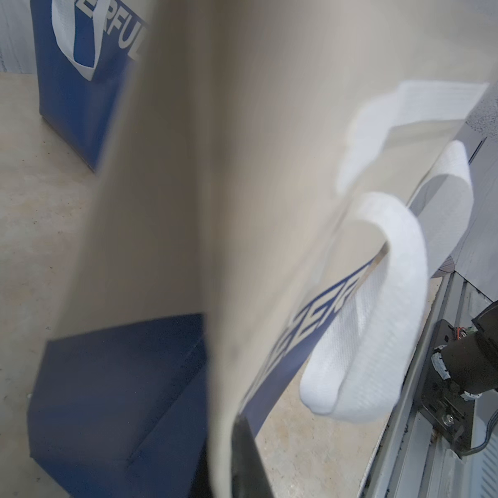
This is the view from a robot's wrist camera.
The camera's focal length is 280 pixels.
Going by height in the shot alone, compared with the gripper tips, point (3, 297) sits higher.
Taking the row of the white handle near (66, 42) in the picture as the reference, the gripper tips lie below it.
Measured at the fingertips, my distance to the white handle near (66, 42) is 13.7 inches.
